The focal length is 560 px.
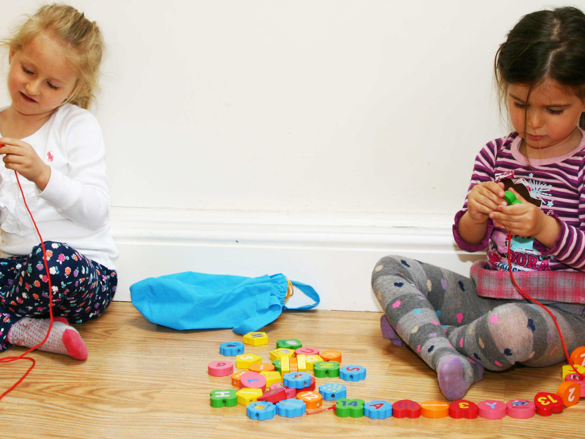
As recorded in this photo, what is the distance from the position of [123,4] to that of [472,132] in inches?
36.0

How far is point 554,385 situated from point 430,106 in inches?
26.8

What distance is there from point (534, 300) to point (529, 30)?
490mm

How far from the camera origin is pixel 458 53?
52.0 inches

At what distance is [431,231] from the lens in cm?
136

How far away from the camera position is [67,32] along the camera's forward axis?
1.18 metres

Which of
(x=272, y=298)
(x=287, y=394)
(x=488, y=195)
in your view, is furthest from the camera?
(x=272, y=298)

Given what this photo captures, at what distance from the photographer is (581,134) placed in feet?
3.63

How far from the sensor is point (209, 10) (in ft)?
4.53

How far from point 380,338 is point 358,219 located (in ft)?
1.08

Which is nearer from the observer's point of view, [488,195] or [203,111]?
[488,195]

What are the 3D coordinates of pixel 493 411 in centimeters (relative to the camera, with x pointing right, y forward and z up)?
(28, 81, -27)

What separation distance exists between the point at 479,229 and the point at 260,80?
63 cm

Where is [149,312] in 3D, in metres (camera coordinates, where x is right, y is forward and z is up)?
(-0.32, 1.24, -0.21)

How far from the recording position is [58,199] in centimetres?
112

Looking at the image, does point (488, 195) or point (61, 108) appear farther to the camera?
point (61, 108)

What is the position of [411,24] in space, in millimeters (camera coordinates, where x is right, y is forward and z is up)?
(276, 1324, 454)

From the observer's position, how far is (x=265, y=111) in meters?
1.40

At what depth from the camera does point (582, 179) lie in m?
1.07

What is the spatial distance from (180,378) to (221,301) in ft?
1.02

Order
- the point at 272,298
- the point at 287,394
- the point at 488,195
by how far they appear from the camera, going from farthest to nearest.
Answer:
1. the point at 272,298
2. the point at 488,195
3. the point at 287,394

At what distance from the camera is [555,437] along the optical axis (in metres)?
0.75

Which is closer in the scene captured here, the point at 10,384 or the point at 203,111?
the point at 10,384
